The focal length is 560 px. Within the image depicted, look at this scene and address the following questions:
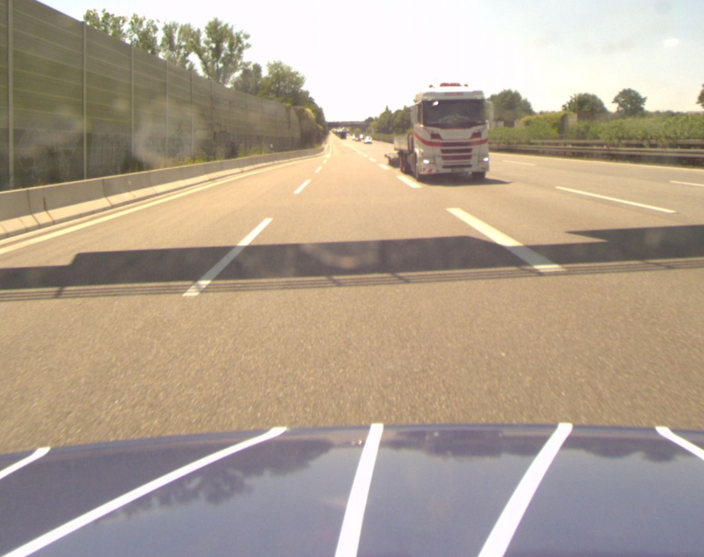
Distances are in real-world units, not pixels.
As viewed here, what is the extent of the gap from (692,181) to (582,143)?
16747mm

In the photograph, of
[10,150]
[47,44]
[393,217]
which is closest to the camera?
[393,217]

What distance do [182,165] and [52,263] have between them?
17.1 metres

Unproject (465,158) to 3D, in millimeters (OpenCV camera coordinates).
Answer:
(4529, -4722, 21306)

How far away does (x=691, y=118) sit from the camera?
78.4ft

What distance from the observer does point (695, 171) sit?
20474 mm

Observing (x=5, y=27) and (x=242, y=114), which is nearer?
(x=5, y=27)

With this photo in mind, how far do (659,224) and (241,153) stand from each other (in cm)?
2963

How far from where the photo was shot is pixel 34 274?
321 inches

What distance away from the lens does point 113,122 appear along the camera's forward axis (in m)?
19.8

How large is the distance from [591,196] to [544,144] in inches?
1078

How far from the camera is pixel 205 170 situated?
983 inches

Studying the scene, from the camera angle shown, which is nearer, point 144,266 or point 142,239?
point 144,266

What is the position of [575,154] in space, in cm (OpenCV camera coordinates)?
(1455, -796, 3452)

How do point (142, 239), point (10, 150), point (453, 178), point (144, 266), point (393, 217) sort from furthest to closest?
point (453, 178) → point (10, 150) → point (393, 217) → point (142, 239) → point (144, 266)

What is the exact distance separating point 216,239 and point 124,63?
13.8 m

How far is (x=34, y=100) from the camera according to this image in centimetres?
1475

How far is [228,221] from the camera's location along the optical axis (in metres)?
12.5

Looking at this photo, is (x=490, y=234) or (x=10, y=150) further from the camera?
(x=10, y=150)

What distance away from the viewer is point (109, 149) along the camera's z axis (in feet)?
64.2

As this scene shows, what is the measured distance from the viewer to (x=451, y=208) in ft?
43.5

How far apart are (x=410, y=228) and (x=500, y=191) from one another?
7.13 metres

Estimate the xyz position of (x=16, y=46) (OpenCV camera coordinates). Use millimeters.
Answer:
(-8579, -5898, 13679)
